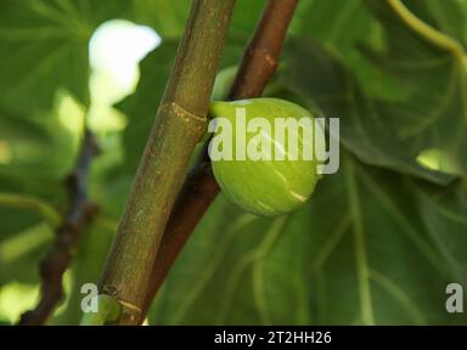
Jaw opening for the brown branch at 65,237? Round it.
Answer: 0.01 m
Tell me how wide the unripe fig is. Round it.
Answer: 0.04 m
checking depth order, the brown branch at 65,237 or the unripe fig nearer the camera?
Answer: The unripe fig
